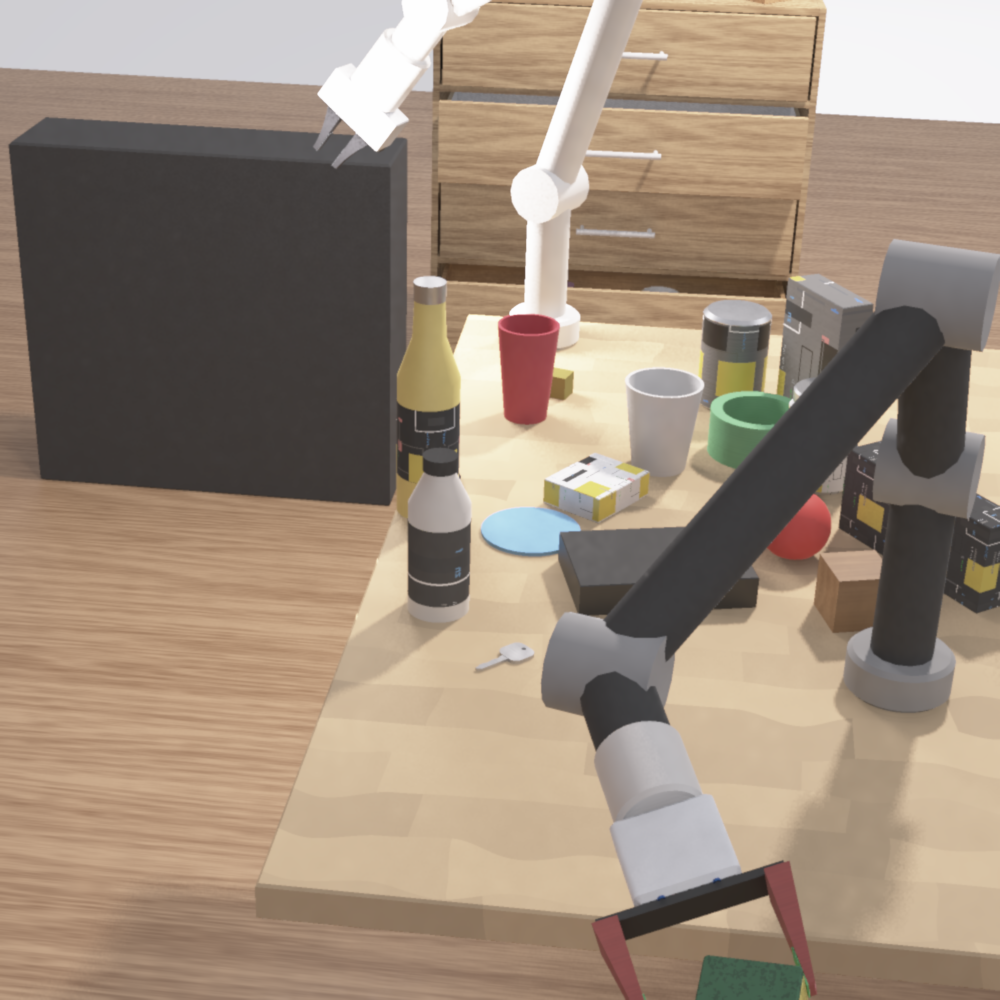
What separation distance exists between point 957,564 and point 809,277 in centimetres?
41.4

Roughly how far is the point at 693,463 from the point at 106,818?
1.026 m

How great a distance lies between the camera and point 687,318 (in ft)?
10.958

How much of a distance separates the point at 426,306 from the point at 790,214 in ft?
6.151

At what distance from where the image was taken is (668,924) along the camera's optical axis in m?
1.039

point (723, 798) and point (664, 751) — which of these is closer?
point (664, 751)

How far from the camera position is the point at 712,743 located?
4.468 feet

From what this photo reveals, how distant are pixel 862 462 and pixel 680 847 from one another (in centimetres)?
68.5

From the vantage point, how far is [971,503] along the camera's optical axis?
1.349m

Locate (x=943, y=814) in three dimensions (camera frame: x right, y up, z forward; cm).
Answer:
(32.4, -23.0, 128.8)

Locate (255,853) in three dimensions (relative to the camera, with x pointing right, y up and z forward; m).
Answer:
(-0.321, -0.464, 2.313)

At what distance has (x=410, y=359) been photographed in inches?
64.05

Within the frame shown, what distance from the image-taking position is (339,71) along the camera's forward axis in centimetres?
213.7

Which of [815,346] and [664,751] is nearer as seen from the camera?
[664,751]

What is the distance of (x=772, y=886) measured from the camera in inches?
39.97

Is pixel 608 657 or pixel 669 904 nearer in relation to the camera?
pixel 669 904

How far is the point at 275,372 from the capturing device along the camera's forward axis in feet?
10.299
